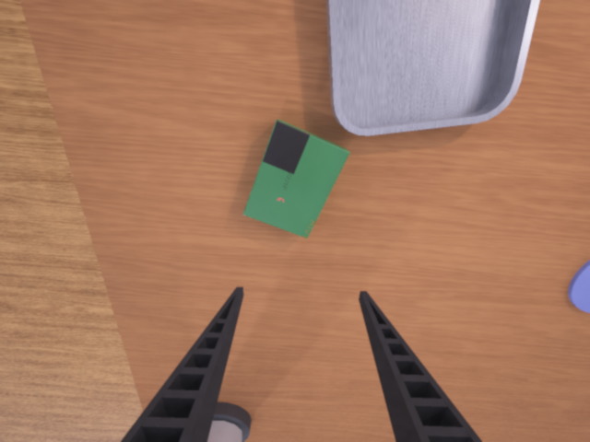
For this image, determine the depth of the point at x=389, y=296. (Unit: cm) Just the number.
29.5
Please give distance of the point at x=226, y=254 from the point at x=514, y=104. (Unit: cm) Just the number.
29.8
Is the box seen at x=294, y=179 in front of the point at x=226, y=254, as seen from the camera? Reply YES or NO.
YES
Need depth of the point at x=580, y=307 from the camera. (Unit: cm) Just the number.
29.2
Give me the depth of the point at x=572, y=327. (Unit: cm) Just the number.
31.1
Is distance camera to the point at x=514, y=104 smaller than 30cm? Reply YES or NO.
YES
